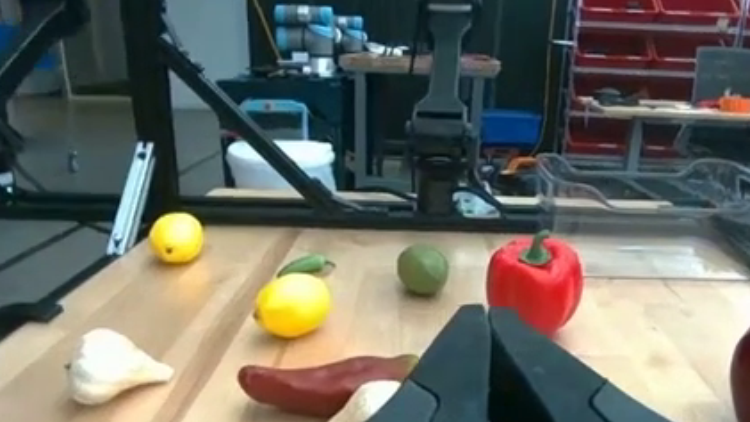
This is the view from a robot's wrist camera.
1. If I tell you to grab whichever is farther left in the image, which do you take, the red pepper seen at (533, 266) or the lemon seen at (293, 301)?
the lemon
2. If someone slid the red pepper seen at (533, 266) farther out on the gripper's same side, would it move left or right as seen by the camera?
right
